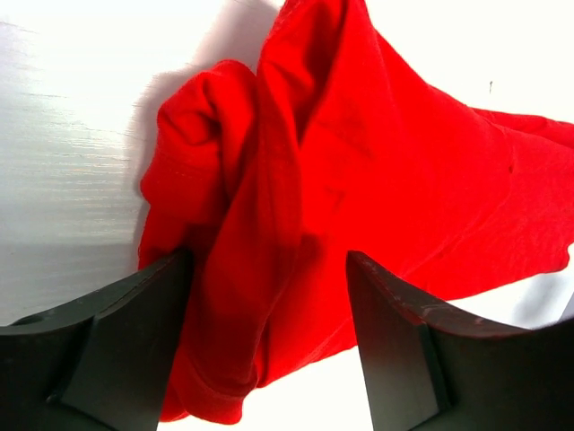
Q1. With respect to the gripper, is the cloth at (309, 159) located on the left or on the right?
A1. Confirmed: right.

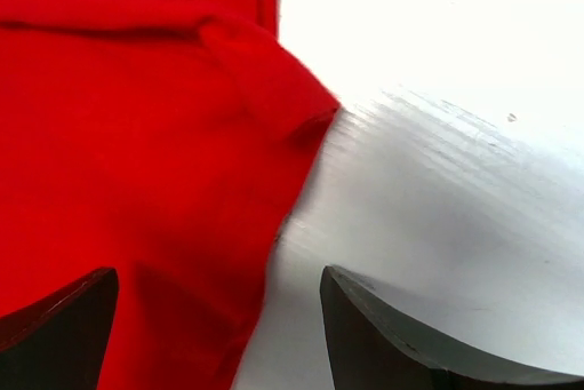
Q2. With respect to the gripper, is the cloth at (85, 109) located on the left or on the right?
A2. Confirmed: left.

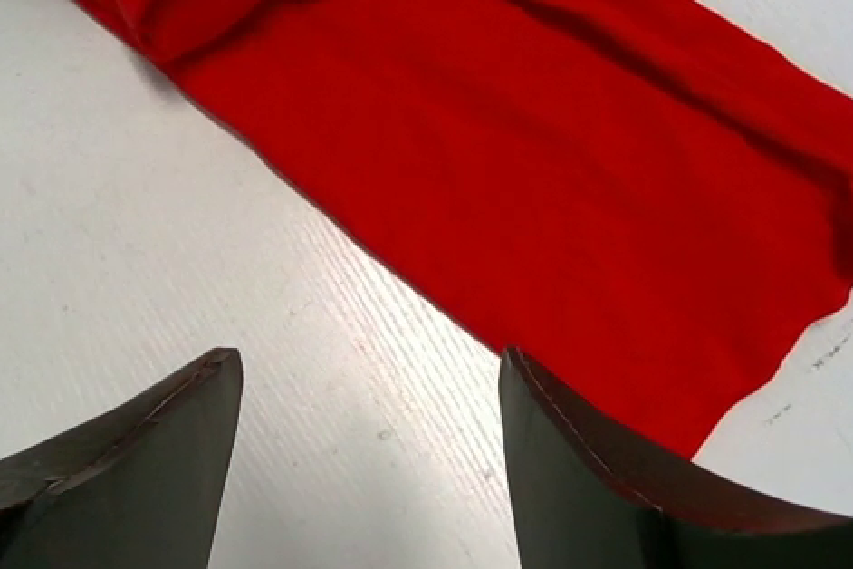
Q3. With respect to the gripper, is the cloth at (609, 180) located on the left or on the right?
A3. Confirmed: right.

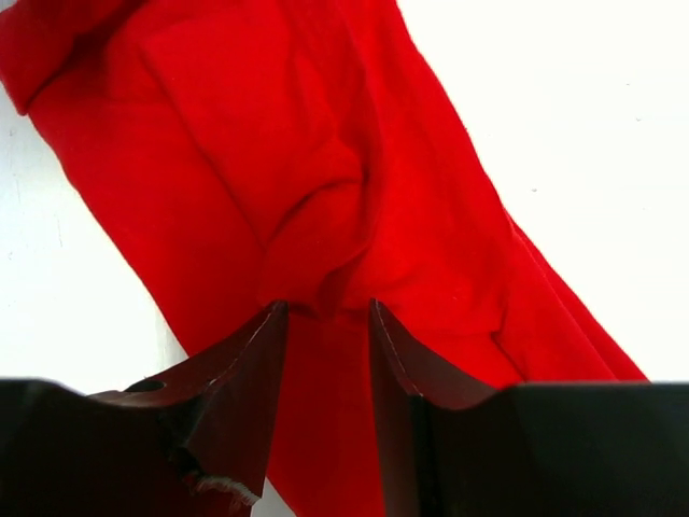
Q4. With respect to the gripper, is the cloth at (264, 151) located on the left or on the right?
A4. Confirmed: left.

